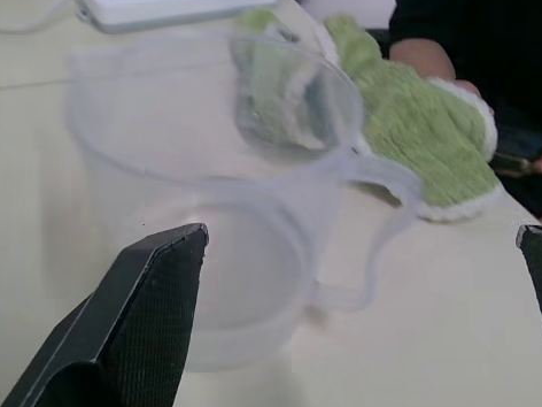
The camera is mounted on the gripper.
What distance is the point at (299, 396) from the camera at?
7.2 in
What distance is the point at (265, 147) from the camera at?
11.3 in
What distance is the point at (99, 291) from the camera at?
2.7 in
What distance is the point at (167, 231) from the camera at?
3.6 in
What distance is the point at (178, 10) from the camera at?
16.4 in
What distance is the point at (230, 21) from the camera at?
17.3 in
